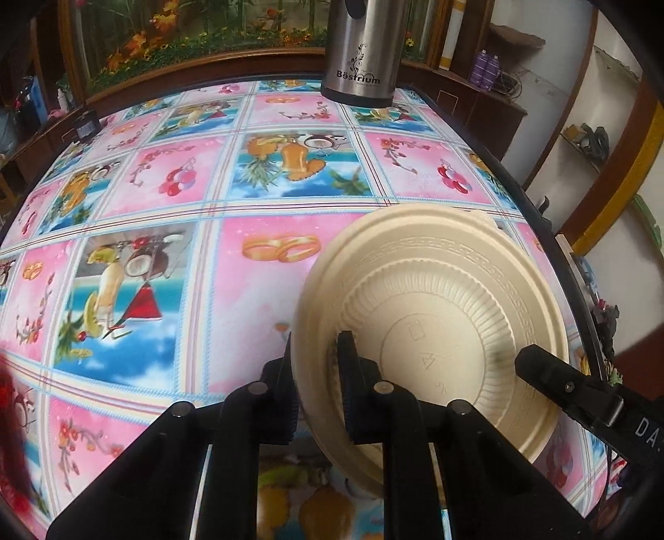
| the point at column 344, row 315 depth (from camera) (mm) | 126 |
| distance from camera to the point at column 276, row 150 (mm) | 246 |
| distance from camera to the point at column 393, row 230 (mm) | 125 |
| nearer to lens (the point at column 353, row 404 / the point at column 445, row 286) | point at column 353, row 404 |
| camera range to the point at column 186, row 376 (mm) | 123 |
